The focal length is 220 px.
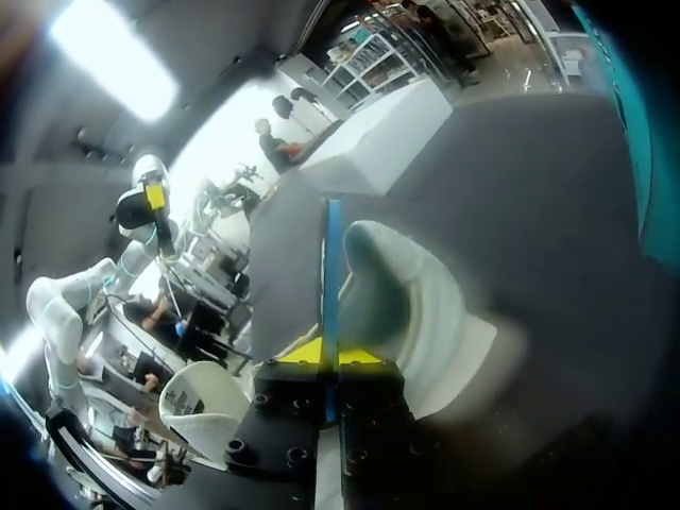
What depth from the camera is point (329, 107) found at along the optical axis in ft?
13.718

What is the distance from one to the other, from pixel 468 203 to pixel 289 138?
4690 millimetres

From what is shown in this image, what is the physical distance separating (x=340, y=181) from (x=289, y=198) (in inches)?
26.42

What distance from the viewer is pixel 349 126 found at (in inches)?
20.40

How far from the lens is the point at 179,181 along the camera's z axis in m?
3.419

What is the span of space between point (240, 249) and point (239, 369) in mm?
2299

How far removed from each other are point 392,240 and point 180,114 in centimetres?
486.8

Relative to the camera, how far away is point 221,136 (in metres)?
3.529

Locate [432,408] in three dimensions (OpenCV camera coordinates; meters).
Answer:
(0.073, 0.110, 0.124)

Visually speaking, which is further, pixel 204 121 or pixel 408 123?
pixel 204 121

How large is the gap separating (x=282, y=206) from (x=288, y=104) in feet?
12.967

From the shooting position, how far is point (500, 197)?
181 millimetres

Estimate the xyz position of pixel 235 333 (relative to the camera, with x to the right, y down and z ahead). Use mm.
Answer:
(-873, 675, 1798)

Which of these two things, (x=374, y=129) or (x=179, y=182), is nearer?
(x=374, y=129)

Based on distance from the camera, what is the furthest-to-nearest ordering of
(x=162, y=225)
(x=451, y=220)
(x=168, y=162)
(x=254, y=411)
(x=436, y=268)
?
(x=168, y=162)
(x=162, y=225)
(x=451, y=220)
(x=436, y=268)
(x=254, y=411)

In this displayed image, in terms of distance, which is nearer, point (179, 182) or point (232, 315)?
point (232, 315)

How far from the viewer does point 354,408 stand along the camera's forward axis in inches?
2.42

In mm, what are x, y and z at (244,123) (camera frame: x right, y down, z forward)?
(-1753, -2668, 3651)

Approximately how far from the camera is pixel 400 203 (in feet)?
1.055

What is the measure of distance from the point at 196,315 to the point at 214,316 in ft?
0.678

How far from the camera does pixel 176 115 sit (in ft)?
9.218

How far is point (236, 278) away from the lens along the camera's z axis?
10.603ft

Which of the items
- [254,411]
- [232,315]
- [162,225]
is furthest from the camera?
[232,315]
